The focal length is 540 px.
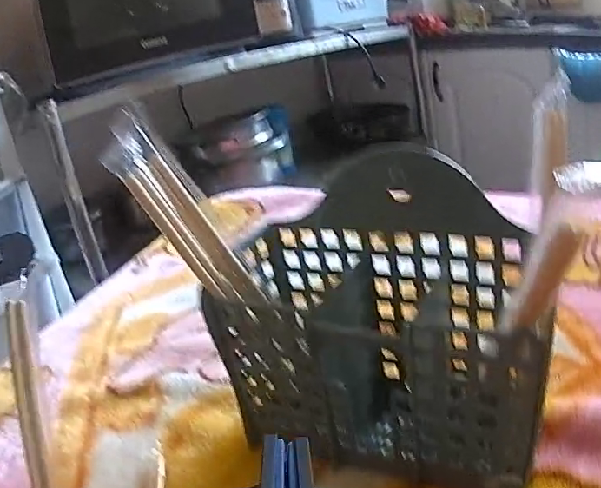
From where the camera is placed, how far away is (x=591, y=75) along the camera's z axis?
119.5 cm

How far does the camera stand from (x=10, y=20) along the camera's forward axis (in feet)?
2.73

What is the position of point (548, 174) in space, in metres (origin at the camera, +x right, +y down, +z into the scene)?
(0.120, -0.037, 0.240)

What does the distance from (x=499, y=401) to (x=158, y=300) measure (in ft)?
1.31

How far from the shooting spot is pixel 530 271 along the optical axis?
0.556 feet

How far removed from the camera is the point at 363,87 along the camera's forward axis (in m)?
1.78

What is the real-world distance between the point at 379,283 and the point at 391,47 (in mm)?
1467

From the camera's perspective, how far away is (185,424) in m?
0.34

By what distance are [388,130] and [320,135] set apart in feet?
0.66

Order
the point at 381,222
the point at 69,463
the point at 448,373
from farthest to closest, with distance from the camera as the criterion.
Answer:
the point at 69,463, the point at 381,222, the point at 448,373

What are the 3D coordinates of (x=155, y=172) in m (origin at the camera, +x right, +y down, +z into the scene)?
(-0.068, -0.035, 0.245)

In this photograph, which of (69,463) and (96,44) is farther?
(96,44)

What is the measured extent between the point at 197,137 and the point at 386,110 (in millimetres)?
692

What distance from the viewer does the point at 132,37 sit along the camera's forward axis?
847 millimetres

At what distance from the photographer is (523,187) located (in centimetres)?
154.8

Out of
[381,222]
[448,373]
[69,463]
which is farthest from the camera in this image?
[69,463]

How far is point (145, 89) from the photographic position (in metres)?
0.90

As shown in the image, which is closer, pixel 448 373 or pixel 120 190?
pixel 448 373

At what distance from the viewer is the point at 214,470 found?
298 millimetres

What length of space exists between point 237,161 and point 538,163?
919 millimetres

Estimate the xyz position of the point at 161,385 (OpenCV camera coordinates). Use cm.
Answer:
(-10.8, 10.7, 39.1)

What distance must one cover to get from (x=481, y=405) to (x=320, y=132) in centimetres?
139.4

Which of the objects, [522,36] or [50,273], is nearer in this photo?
[50,273]
